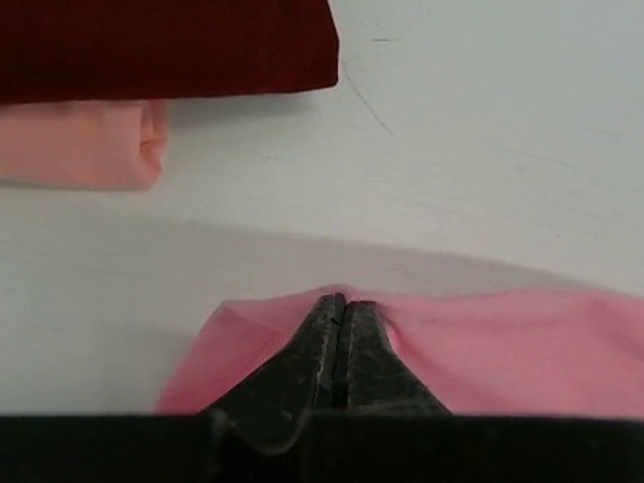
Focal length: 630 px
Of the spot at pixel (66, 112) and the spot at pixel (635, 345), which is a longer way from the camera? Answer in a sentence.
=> It would be the spot at pixel (635, 345).
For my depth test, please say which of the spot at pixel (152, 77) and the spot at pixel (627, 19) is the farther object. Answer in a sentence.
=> The spot at pixel (627, 19) is the farther one.
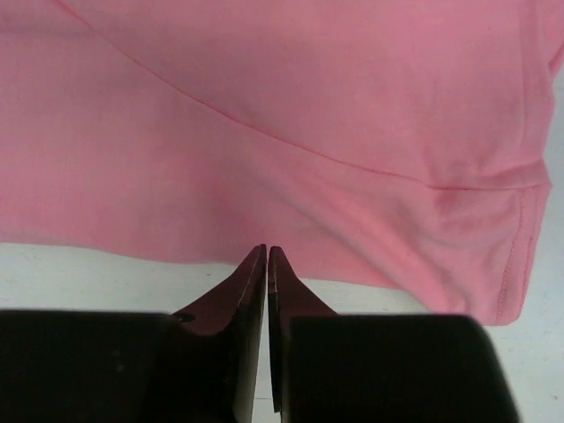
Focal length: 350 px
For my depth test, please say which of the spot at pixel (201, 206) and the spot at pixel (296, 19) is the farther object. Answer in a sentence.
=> The spot at pixel (201, 206) is the farther one.
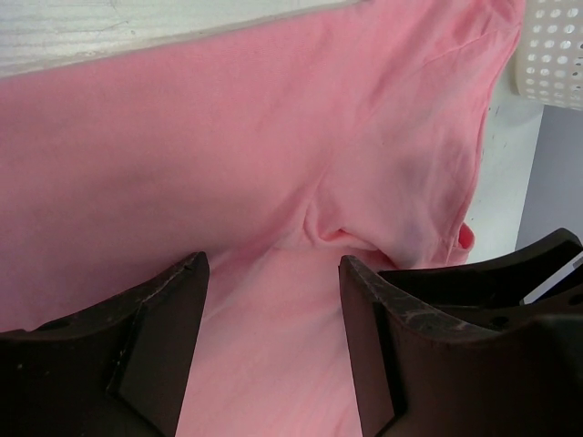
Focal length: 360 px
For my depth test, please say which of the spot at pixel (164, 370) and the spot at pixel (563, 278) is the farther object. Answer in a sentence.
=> The spot at pixel (563, 278) is the farther one.
